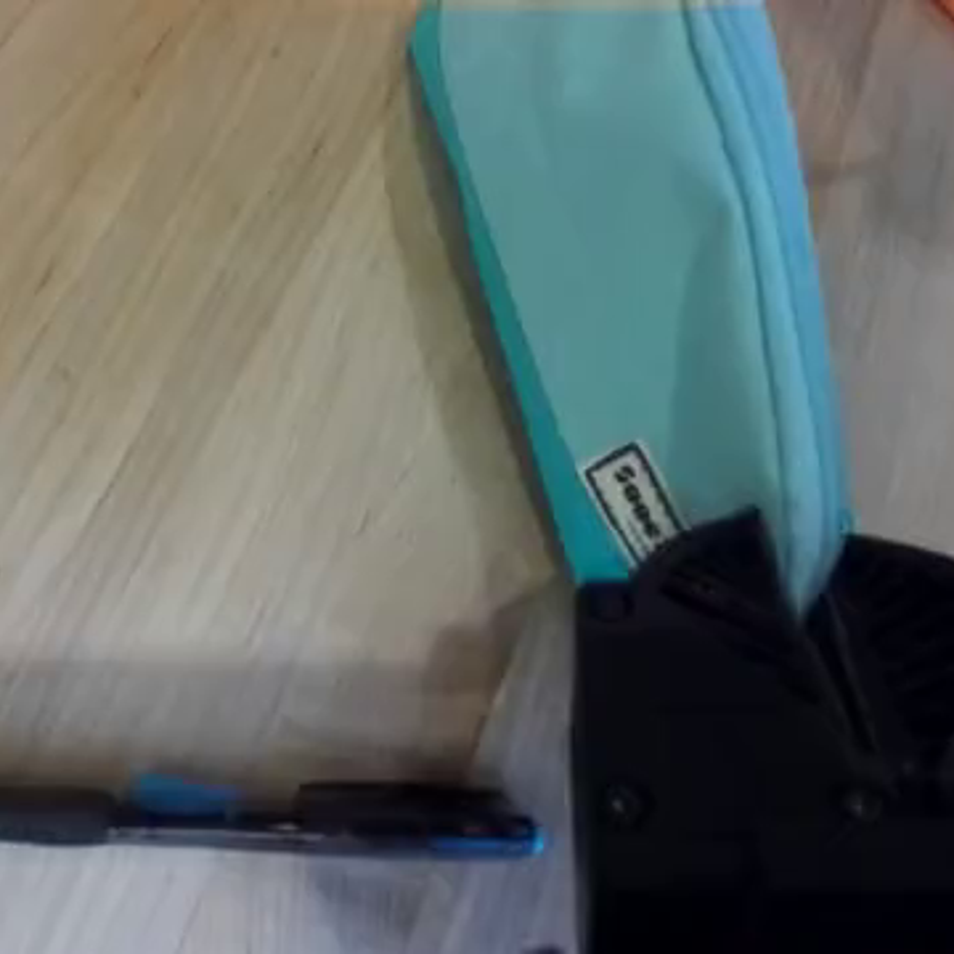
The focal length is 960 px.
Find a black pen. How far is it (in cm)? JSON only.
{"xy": [367, 820], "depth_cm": 21.6}
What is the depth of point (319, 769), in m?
0.226
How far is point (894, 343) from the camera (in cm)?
31.7
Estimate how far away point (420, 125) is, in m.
0.289
